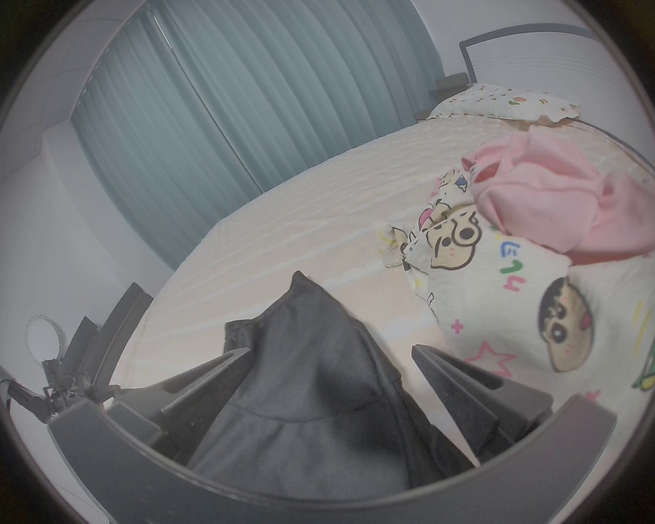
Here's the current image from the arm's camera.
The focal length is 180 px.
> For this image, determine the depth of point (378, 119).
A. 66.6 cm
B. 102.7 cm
B. 102.7 cm
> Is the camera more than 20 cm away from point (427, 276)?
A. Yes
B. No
B. No
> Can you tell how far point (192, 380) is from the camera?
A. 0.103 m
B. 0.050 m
B. 0.050 m
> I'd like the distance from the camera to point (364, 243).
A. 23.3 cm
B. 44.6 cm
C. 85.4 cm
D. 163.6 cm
A. 23.3 cm
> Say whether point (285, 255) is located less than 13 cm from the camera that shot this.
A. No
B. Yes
A. No
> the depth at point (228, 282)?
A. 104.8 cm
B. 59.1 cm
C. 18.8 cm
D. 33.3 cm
D. 33.3 cm
